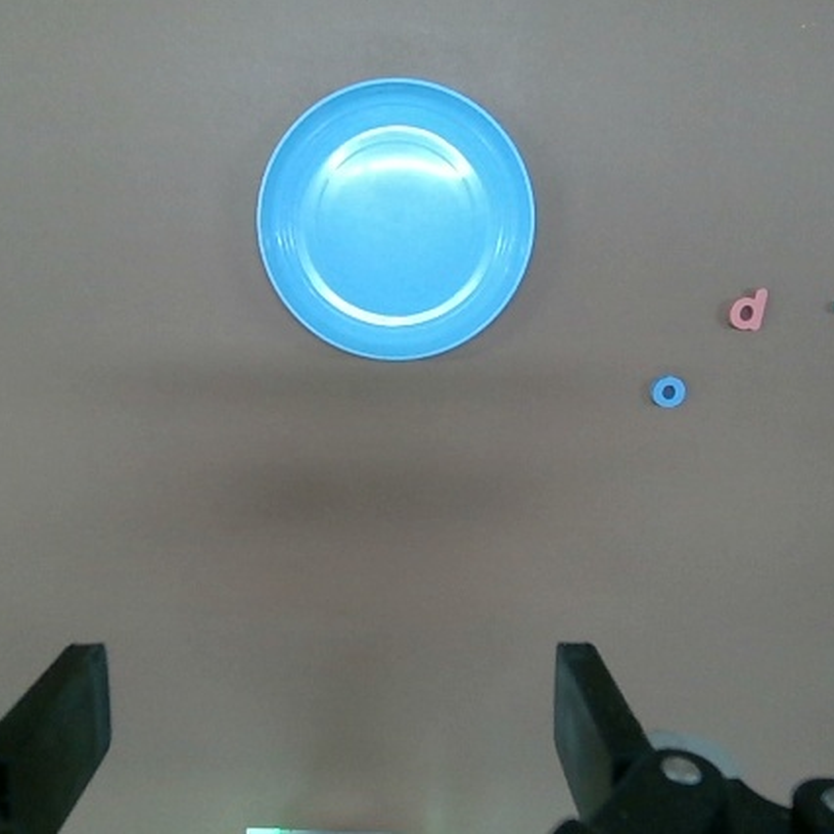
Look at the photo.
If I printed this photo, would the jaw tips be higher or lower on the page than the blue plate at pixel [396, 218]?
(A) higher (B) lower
B
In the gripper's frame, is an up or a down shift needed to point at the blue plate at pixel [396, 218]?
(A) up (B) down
A
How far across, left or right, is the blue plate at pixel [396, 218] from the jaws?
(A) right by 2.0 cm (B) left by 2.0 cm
A
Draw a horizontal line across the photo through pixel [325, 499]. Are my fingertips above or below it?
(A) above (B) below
B
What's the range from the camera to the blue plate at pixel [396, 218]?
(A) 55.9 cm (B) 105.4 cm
A
